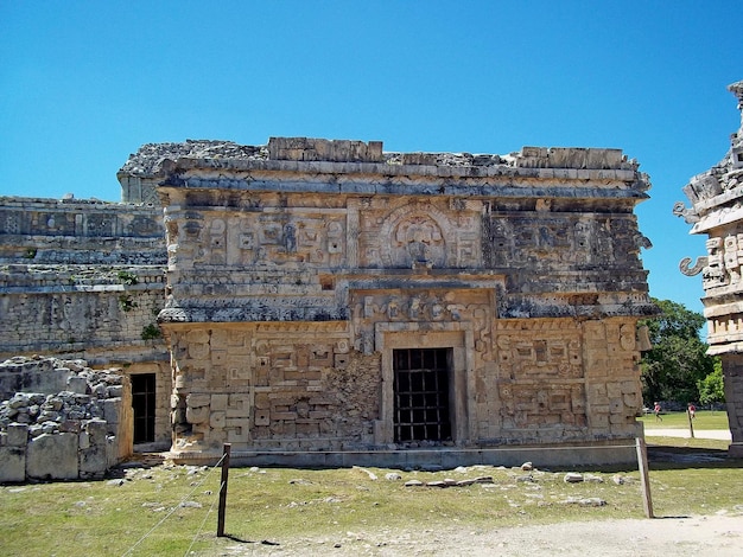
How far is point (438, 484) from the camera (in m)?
9.617
